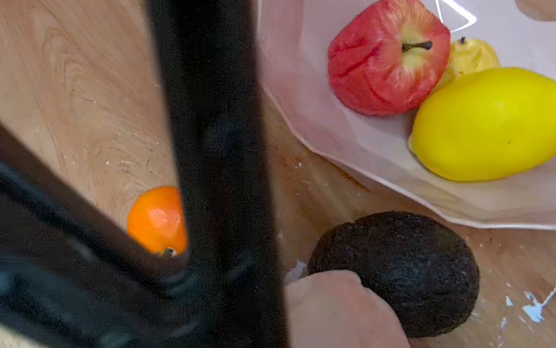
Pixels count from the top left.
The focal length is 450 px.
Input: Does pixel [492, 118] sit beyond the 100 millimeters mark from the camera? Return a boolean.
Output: True
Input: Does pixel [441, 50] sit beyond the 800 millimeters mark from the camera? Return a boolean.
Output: False
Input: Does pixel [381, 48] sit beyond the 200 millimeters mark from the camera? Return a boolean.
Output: True
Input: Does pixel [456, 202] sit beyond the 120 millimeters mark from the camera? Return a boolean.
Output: True
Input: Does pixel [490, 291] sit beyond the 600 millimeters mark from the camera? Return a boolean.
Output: False
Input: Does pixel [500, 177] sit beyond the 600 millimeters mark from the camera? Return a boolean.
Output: False
